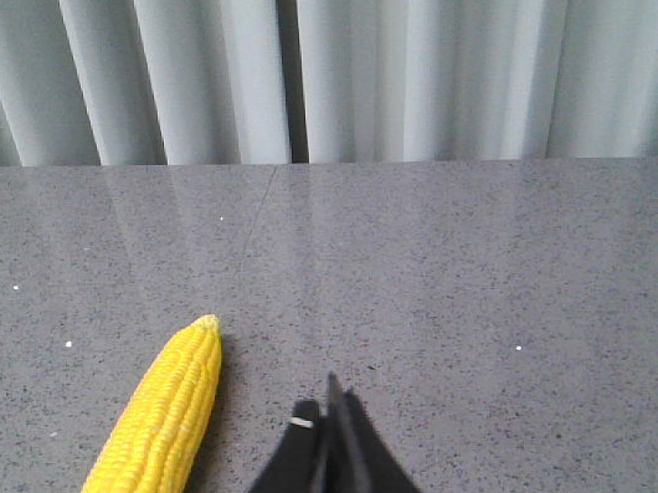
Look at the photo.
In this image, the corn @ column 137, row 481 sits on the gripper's left.
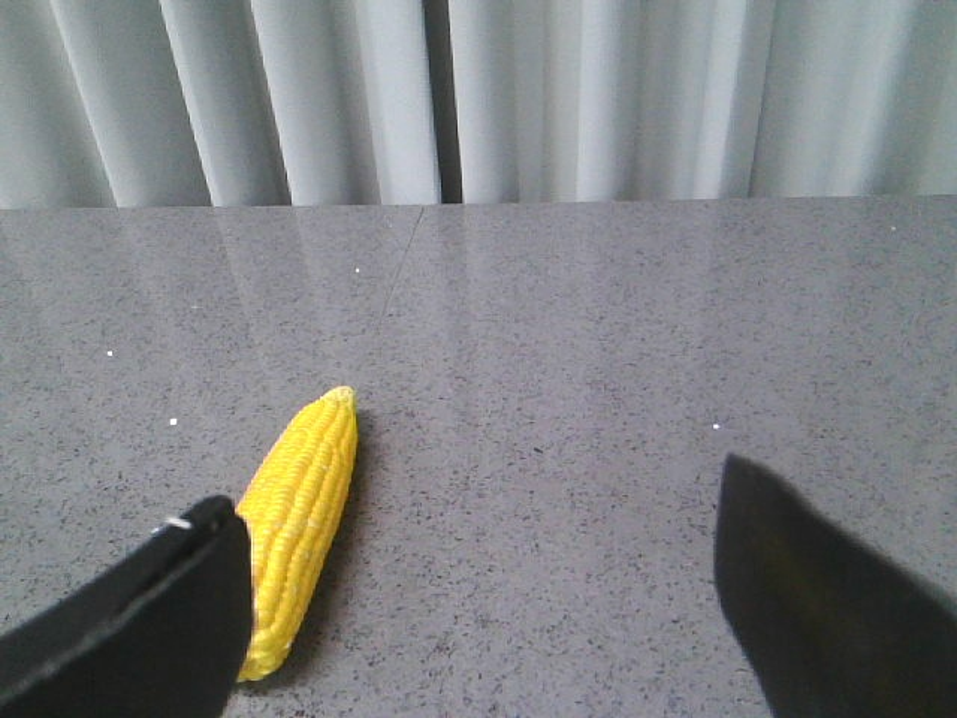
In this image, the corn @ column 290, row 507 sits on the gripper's left.
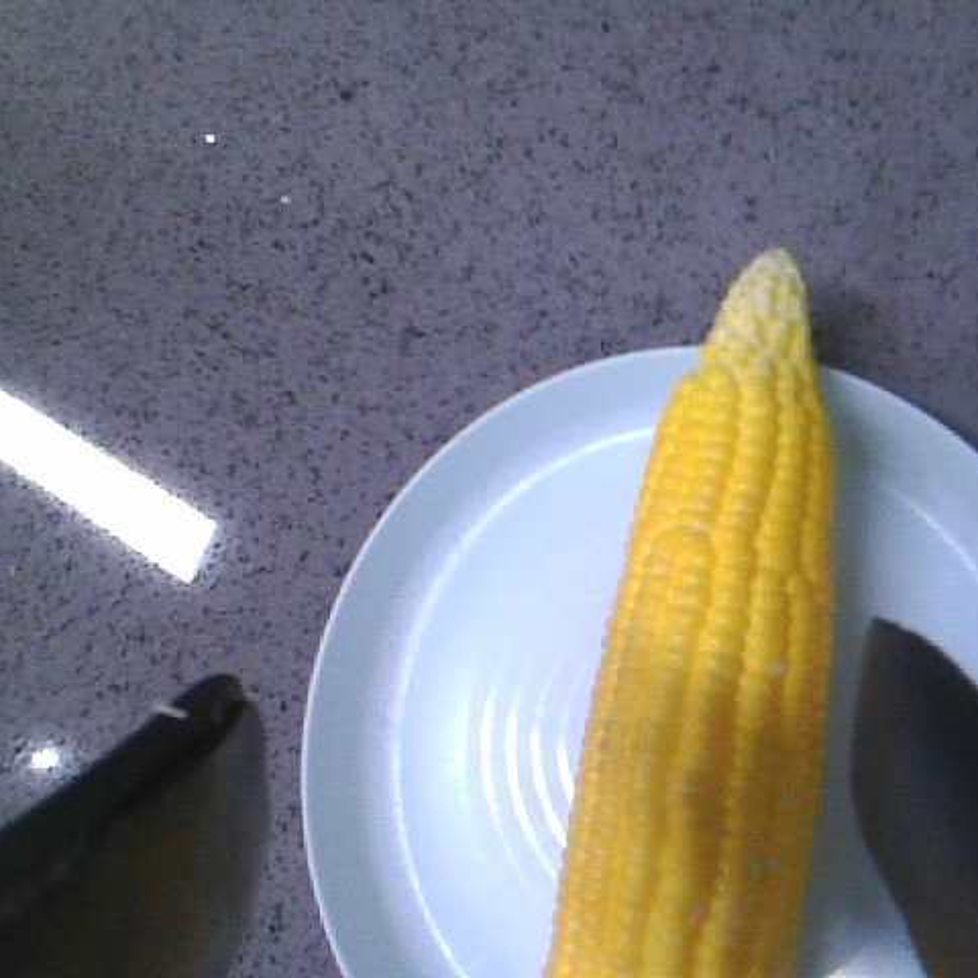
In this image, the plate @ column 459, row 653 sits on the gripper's left.
